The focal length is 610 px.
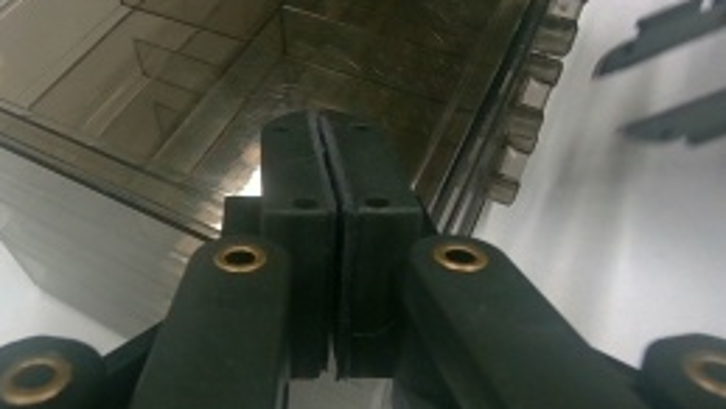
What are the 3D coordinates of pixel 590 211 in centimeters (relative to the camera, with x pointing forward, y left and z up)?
(24.8, -8.5, -0.2)

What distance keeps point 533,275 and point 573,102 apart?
0.311 feet

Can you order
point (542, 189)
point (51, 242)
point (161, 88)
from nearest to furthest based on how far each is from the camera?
point (51, 242), point (161, 88), point (542, 189)

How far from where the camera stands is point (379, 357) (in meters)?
0.090

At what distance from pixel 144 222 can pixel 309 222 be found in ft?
0.169

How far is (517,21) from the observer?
14.9 cm

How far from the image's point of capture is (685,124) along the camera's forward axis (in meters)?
0.221

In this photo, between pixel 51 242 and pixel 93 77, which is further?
pixel 93 77

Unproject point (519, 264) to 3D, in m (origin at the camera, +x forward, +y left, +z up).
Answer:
(0.232, -0.056, -0.022)

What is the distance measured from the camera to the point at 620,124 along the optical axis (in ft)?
0.905

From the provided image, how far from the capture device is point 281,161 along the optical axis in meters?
0.095

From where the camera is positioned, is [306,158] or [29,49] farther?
[29,49]

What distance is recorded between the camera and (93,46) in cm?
18.8

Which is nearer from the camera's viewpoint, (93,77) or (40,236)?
(40,236)

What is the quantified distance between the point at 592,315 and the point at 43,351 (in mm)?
197

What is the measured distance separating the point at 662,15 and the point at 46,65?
7.89 inches

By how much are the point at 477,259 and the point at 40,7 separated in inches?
5.96

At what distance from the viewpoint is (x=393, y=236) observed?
0.275ft

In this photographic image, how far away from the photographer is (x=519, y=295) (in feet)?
0.238

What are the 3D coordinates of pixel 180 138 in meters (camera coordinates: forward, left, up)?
(0.236, 0.073, 0.026)

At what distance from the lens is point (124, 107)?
8.46 inches

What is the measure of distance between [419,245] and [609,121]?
0.730 ft

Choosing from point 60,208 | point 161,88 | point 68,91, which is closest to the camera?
point 60,208
